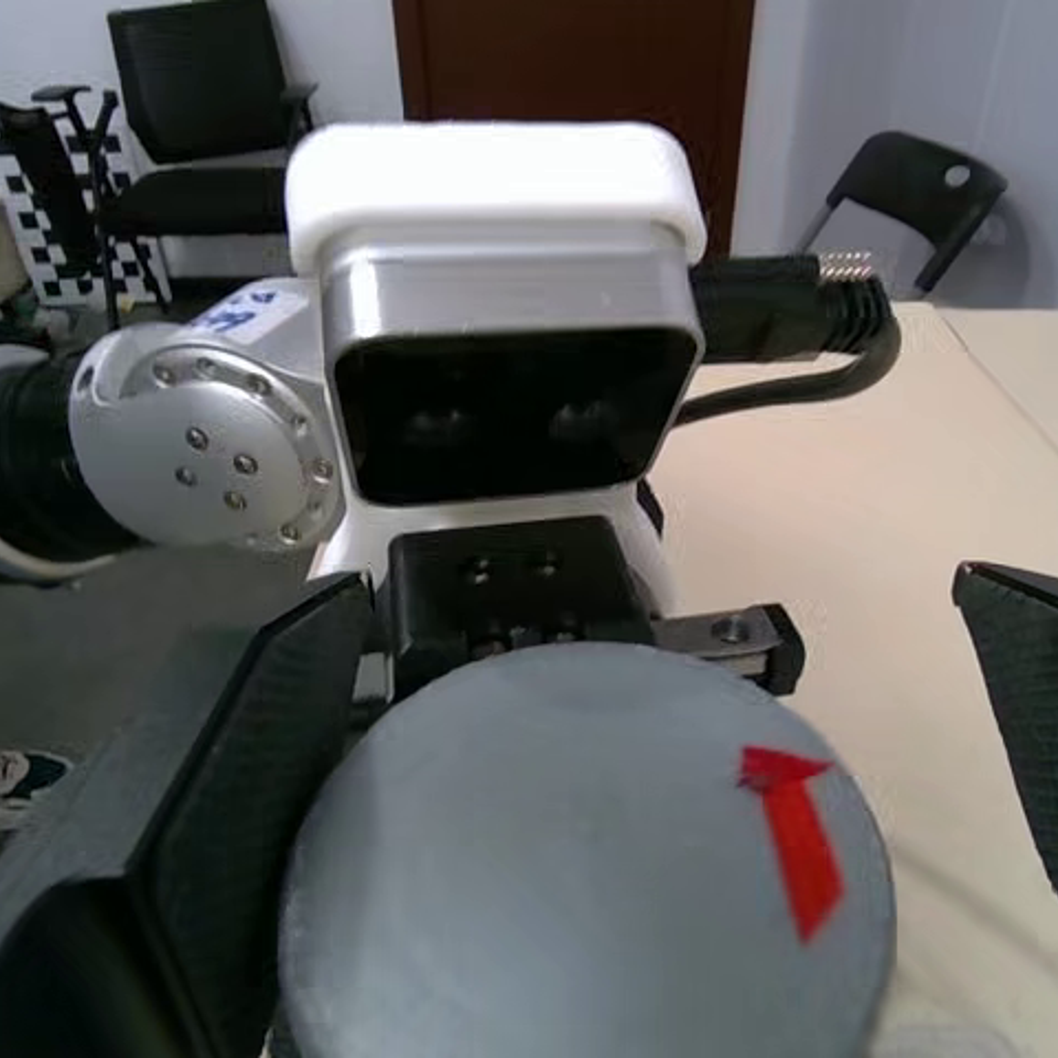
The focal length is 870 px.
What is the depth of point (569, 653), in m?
0.083
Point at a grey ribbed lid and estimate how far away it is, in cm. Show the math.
Position in the image: (534, 876)
Edge pixels: (296, 850), (882, 850)
Span in the image = 882 - 296 = 586 px
Actual span ≈ 4.6 cm
Distance = focal length × actual span / span in the image = 870 × 4.6 / 586 = 6.8 cm
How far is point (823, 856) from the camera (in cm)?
6.7
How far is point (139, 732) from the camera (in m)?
0.065
